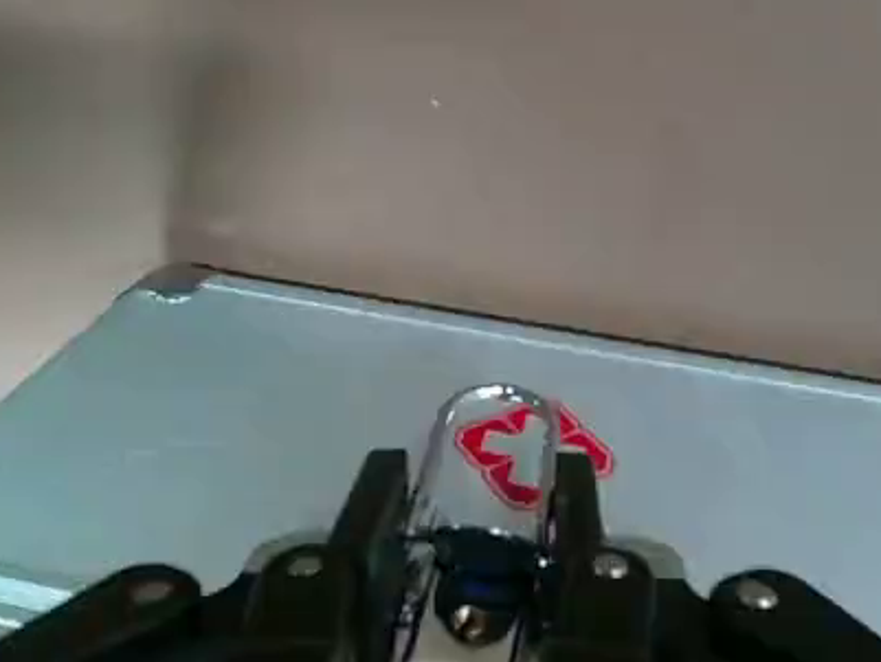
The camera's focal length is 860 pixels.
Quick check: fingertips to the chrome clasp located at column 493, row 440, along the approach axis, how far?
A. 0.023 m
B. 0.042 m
A. 0.023 m
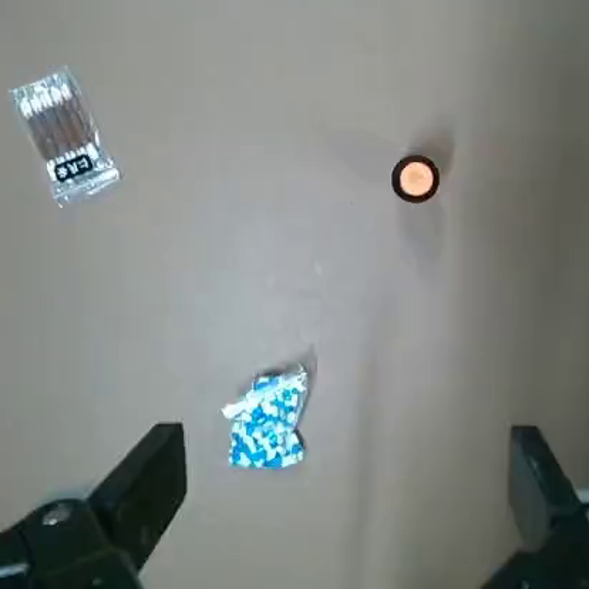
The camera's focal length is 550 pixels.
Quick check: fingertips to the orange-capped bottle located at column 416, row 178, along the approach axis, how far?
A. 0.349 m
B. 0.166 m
A. 0.349 m
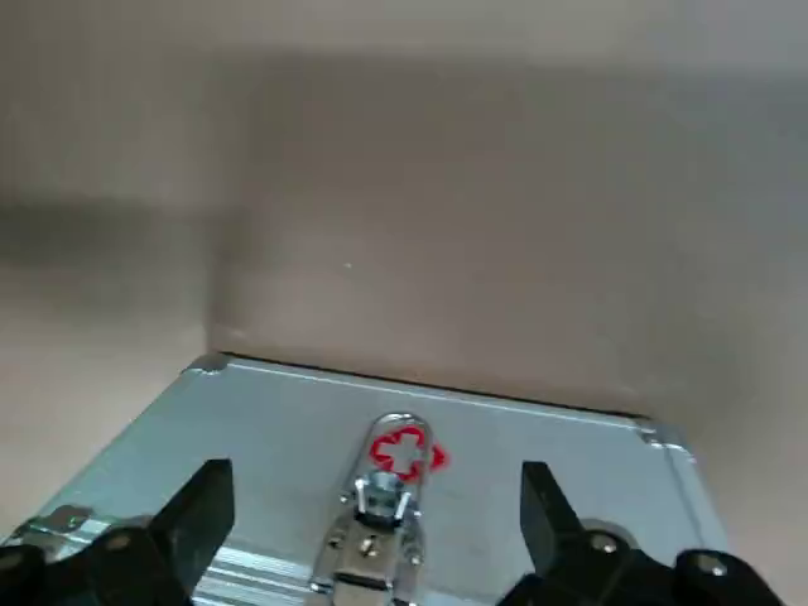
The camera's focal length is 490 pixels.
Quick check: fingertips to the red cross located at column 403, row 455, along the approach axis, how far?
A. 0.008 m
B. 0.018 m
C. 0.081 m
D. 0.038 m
D. 0.038 m
